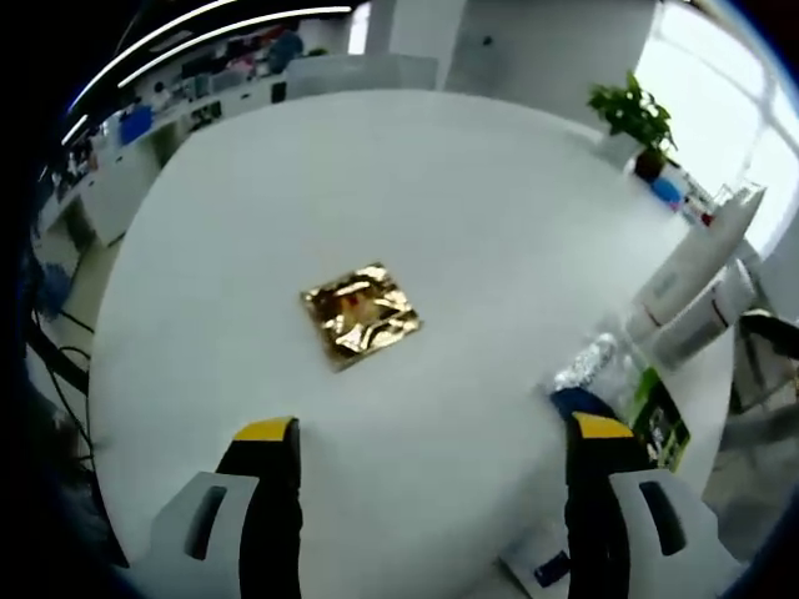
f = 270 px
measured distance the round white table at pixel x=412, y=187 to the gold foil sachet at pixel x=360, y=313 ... 6 inches
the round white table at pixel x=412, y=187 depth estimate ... 10 inches
